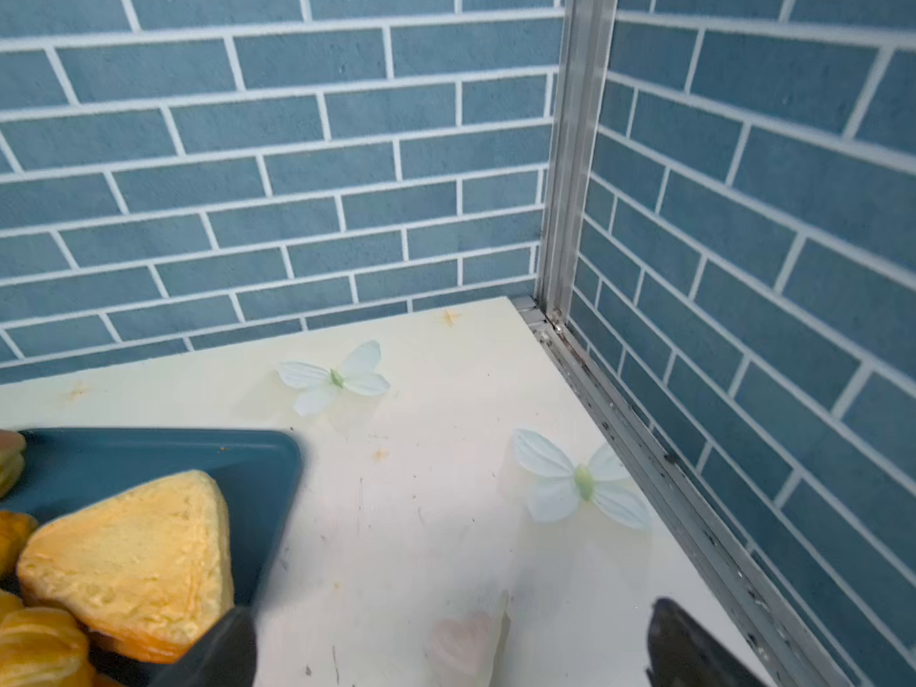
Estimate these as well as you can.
Operator: Where is the dark blue tray @ (86, 464) left-right relative to the gripper fingers, and how far, in cm? Format: JSON Positive means right.
Robot: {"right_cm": -28.5}
